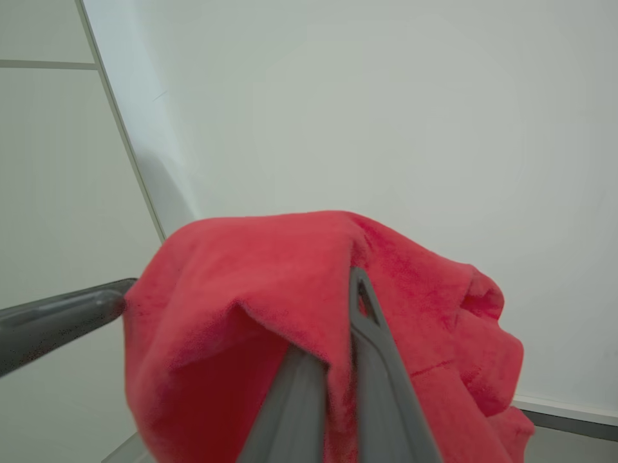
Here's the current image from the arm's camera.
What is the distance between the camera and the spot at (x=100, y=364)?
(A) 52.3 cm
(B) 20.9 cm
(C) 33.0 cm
A

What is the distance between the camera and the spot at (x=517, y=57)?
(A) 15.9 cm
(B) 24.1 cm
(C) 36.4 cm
C

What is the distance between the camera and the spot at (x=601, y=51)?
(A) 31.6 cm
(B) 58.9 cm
A

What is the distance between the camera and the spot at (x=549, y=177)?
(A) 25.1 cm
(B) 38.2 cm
B

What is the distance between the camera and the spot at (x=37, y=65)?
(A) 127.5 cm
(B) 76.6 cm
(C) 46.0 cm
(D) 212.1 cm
C

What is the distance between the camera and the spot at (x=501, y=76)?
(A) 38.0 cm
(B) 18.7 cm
A

